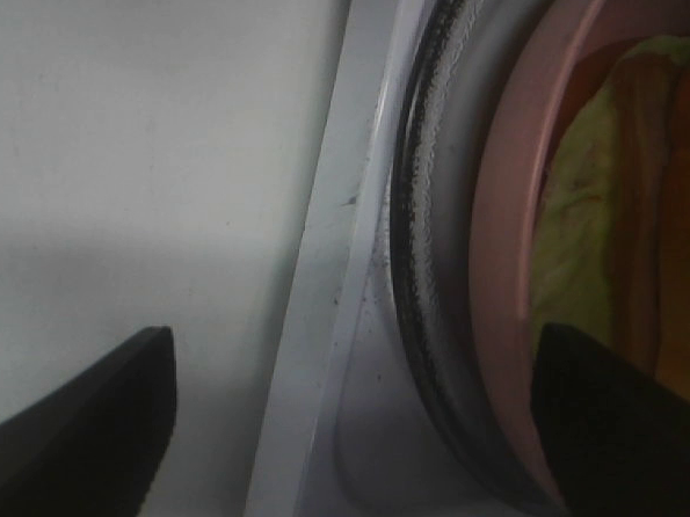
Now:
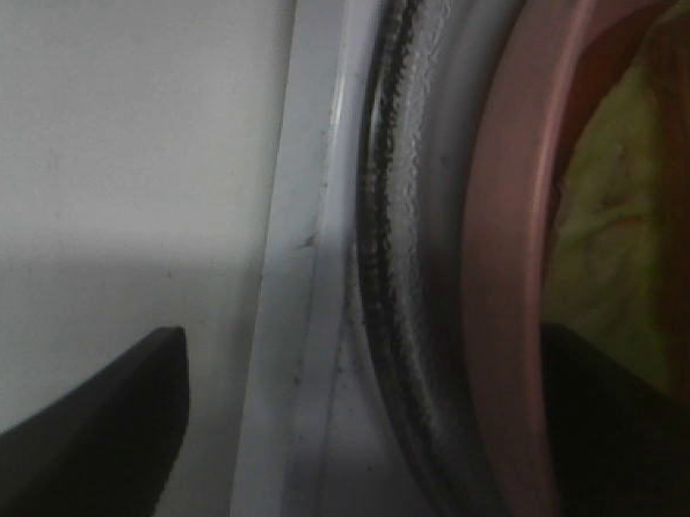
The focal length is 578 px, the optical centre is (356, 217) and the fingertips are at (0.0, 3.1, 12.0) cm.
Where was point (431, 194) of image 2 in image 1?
[441, 172]
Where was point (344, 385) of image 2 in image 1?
[366, 311]
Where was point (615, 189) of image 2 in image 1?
[584, 174]
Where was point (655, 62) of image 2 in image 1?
[619, 86]
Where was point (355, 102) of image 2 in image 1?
[395, 99]
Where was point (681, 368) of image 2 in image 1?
[616, 311]
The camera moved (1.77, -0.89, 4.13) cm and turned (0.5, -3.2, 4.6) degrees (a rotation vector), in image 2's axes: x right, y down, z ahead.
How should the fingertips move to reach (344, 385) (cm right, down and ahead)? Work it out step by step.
Match in image 1: (366, 311)
Lens distortion: small
Corrected for the turn = (366, 311) rotated by (-0.5, 3.2, -4.6) degrees = (406, 314)
Parallax in y = 314 − 385 = -71 px
Pixels from centre = 314 − 217 = 97 px
Depth = (focal length × move down − pixels from centre × move ahead) ÷ parallax = (578 × (-0.89) − 97 × 4.13) ÷ (-71) = (-514.42 − 400.61) ÷ (-71) = -915.03 ÷ (-71) = 12.9 cm
Right of the camera = (x − centre x) × depth ÷ focal length = (344 − 356) × 12.9 ÷ 578 = -0.3 cm
Down from the camera = (y − centre y) × depth ÷ focal length = (385 − 217) × 12.9 ÷ 578 = 3.7 cm
From the fingertips = (right, down, depth) − fingertips = (-0.3, 3.7, 12.9) − (0.0, 3.1, 12.0) = (-0.3, 0.6, 0.9) cm
Is that point where the fingertips would close? maybe
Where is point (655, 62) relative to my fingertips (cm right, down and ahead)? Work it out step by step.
Match in image 1: (619, 86)
Lens distortion: small
Corrected for the turn = (619, 86) rotated by (-0.5, 3.2, -4.6) degrees = (647, 65)
Parallax in x = 647 − 655 = -8 px, too small to triangulate
Depth ≈ 13.8 cm
Right of the camera = (x − centre x) × depth ÷ focal length = (655 − 356) × 13.8 ÷ 578 = 7.1 cm
Down from the camera = (y − centre y) × depth ÷ focal length = (62 − 217) × 13.8 ÷ 578 = -3.7 cm
From the fingertips = (right, down, depth) − fingertips = (7.1, -3.7, 13.8) − (0.0, 3.1, 12.0) = (7.1, -6.8, 1.8) cm
Is that point where the fingertips would close? no
